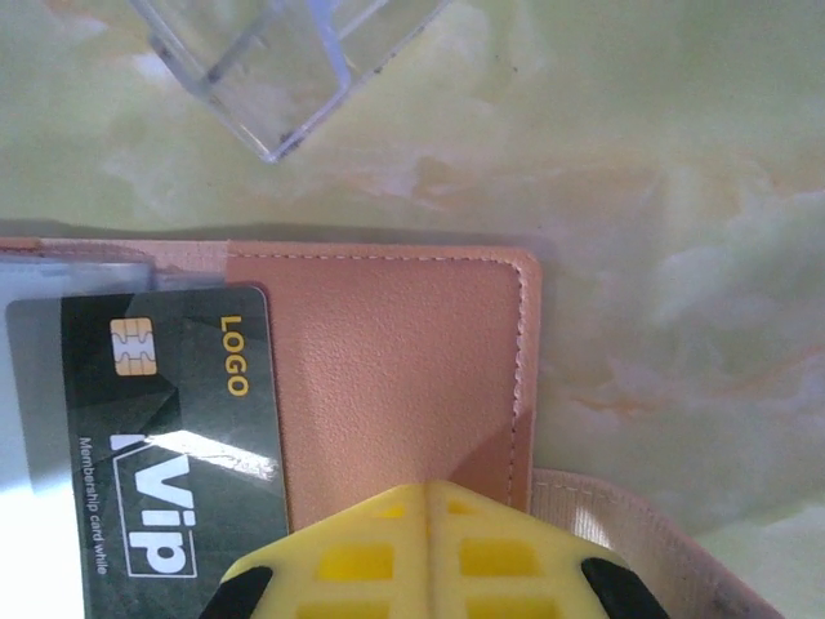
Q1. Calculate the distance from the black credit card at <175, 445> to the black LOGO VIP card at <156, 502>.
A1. approx 1.4 centimetres

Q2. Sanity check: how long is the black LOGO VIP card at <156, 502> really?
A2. It's 3.1 centimetres long.

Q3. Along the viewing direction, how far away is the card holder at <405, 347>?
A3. Somewhere near 9.6 centimetres.

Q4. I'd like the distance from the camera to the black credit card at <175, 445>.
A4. The depth is 10.4 centimetres.

